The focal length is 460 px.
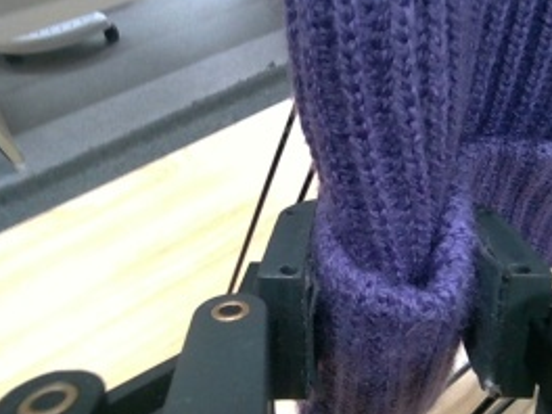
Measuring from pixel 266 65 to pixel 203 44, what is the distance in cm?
27.4

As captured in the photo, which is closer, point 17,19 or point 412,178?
point 412,178

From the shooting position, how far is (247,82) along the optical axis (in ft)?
4.922

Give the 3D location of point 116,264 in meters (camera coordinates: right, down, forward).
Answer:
(-0.125, 0.046, 0.379)

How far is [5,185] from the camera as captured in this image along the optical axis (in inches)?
51.97

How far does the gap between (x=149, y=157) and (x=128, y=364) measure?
1.057m

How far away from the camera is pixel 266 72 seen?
60.02 inches

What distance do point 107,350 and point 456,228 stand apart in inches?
12.44

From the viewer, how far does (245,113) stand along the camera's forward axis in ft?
4.599

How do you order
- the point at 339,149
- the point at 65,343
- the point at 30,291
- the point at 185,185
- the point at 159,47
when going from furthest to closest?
the point at 159,47 > the point at 185,185 > the point at 30,291 > the point at 65,343 > the point at 339,149

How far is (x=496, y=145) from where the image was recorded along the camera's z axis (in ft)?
0.286

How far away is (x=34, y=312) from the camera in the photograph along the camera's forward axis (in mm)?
360

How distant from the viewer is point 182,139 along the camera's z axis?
4.456 ft

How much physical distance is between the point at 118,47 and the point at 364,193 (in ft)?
6.011

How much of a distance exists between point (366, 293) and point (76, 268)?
35.9 cm

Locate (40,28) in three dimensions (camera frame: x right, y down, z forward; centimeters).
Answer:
(-57.0, -43.9, 120.3)

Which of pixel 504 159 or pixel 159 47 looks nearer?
pixel 504 159

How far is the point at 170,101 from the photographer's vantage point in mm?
1474

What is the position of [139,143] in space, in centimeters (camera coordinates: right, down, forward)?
(-38.5, -18.2, 136.8)

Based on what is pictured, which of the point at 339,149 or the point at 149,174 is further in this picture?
the point at 149,174

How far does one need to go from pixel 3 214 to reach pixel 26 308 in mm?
1029

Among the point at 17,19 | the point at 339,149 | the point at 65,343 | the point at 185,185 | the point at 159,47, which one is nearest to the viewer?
the point at 339,149

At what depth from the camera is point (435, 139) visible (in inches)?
2.37
